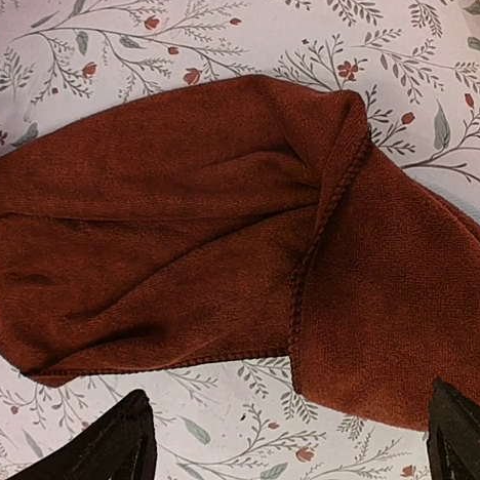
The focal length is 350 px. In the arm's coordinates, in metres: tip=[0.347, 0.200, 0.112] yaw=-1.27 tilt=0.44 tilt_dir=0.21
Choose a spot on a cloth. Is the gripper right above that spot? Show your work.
Cloth: pixel (225, 221)
Spot straight below the gripper: (285, 344)
Offset right in the image ≈ -0.031 m
Offset up in the image ≈ 0.059 m
Image right, in the arm's axes = (cos(yaw), sin(yaw)) = (cos(-1.27), sin(-1.27)) = (0.296, -0.955)
Image up, in the arm's axes = (-sin(yaw), cos(yaw)) = (0.955, 0.296)
Move = offset right × image right + offset up × image up = -0.031 × (0.296, -0.955) + 0.059 × (0.955, 0.296) = (0.047, 0.047) m
Goal = tip + move = (0.347, 0.200) + (0.047, 0.047) = (0.394, 0.247) m
Length of the move = √(0.047² + 0.047²) = 0.066 m
Lined up (within 0.02 m)? 0.066 ≥ 0.02, so no
